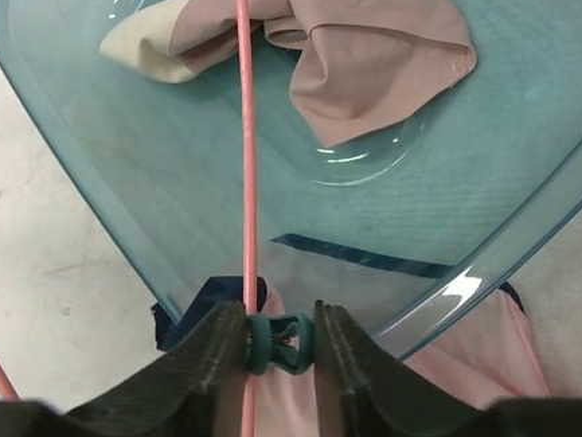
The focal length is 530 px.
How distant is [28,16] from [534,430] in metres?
0.391

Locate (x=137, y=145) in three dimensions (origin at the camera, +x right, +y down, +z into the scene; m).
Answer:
(-0.112, -0.053, 0.387)

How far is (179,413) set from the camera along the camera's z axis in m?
0.069

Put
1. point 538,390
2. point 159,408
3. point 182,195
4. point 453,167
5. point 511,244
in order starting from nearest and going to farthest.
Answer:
point 159,408
point 511,244
point 538,390
point 453,167
point 182,195

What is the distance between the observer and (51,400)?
1.317 ft

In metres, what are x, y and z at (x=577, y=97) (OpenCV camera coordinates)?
(0.135, -0.057, 0.252)

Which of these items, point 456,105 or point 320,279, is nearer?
point 456,105

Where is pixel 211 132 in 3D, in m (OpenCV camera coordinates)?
(-0.053, -0.057, 0.355)

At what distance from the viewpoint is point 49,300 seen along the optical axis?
1.360ft

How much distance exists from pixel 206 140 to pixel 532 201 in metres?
0.228

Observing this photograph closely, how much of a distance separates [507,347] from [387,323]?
0.233 feet

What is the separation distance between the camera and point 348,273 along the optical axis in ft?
0.969

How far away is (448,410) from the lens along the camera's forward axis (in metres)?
0.073

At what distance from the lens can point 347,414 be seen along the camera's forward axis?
8.5 centimetres

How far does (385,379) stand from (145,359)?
306 mm

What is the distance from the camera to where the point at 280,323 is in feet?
0.439

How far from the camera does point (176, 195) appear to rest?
364 millimetres

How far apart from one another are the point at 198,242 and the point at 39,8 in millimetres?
195

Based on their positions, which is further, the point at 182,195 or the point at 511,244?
the point at 182,195

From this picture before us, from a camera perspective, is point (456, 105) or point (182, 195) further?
point (182, 195)

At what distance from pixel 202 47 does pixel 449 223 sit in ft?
0.571

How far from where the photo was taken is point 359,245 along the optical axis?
0.296 metres

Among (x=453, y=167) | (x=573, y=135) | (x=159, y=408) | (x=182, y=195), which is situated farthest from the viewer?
(x=182, y=195)
